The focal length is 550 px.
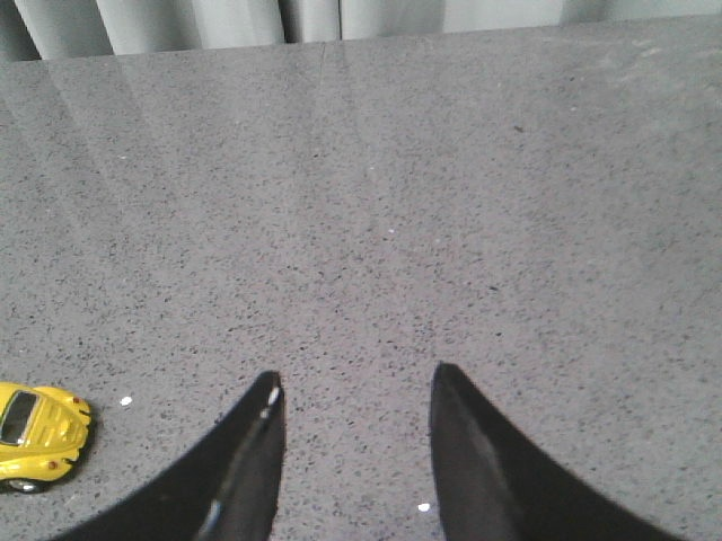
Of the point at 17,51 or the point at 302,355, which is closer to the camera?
the point at 302,355

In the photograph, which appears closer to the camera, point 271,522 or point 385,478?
point 271,522

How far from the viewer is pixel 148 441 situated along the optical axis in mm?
275

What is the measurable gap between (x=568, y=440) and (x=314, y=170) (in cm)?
25.8

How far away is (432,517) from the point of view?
23.9 centimetres

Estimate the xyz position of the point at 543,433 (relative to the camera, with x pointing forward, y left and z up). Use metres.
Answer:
(0.261, -0.087, -0.082)

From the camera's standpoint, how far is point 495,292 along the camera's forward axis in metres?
0.32

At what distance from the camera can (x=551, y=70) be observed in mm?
502

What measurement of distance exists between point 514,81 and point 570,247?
21.0 centimetres

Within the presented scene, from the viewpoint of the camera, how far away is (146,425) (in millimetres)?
281

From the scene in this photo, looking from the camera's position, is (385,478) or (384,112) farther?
(384,112)

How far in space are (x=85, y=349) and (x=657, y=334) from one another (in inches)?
12.34

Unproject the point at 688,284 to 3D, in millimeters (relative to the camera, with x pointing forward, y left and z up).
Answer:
(317, -188, -15)

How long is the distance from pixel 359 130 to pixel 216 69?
0.19 meters

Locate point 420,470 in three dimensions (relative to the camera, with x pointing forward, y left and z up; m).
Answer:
(0.253, -0.028, -0.097)

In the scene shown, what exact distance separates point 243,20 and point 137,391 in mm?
425

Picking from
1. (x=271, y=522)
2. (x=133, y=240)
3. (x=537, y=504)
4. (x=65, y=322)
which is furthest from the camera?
(x=133, y=240)

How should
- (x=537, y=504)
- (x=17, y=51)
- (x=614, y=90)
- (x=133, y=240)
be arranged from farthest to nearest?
(x=17, y=51)
(x=614, y=90)
(x=133, y=240)
(x=537, y=504)

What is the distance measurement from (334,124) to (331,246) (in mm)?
148

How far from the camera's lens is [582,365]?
0.28 meters

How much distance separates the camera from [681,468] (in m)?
0.24

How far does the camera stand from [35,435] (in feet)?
0.83

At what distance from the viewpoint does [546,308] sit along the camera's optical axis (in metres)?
0.31
